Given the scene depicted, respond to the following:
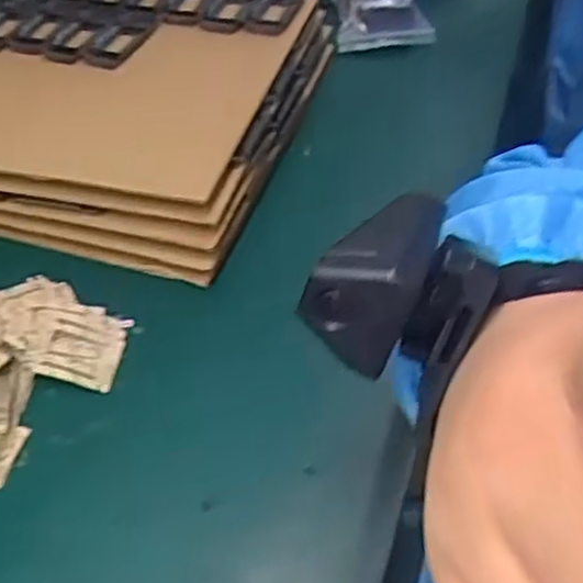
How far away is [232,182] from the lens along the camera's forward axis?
1.788 ft

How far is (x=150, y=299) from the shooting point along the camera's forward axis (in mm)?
536

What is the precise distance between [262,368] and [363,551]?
0.459ft

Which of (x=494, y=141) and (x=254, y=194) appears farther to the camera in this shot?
(x=494, y=141)

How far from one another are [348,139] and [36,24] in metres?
0.29

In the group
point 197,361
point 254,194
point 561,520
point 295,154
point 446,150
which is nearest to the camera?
point 561,520

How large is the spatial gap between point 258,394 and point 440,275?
0.29 m

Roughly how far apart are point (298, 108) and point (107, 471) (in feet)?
1.10

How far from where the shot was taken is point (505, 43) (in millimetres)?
754

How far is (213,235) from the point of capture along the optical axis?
525 mm

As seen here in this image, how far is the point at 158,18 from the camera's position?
2.137 feet

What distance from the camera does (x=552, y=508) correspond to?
0.500 feet

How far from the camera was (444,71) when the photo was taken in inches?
28.65

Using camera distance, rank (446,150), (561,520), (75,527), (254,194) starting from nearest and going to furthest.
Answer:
1. (561,520)
2. (75,527)
3. (254,194)
4. (446,150)

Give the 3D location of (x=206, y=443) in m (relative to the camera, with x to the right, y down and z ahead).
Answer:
(-0.050, 0.090, 0.467)

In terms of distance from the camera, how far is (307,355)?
20.29 inches

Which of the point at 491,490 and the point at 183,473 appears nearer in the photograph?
the point at 491,490

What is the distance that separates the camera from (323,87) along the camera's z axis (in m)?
0.67

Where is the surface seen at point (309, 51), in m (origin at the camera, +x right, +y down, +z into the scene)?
(0.015, -0.205, 0.665)

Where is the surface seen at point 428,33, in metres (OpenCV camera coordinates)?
(0.126, -0.237, 0.721)

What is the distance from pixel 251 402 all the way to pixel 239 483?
0.06 meters

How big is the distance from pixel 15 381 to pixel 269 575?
199 millimetres

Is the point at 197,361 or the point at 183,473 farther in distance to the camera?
the point at 197,361
